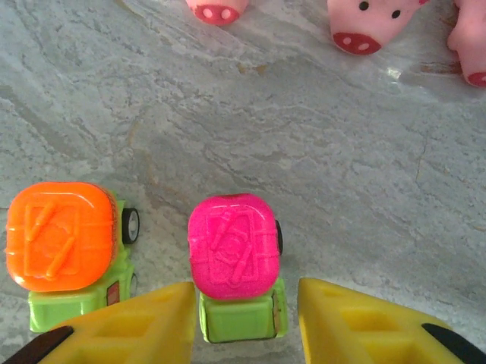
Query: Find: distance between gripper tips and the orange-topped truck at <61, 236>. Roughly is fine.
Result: about 2 in
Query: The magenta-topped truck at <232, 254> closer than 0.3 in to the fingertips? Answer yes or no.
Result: no
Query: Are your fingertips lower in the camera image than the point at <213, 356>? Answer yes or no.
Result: no
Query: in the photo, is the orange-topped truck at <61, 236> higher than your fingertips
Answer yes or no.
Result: yes
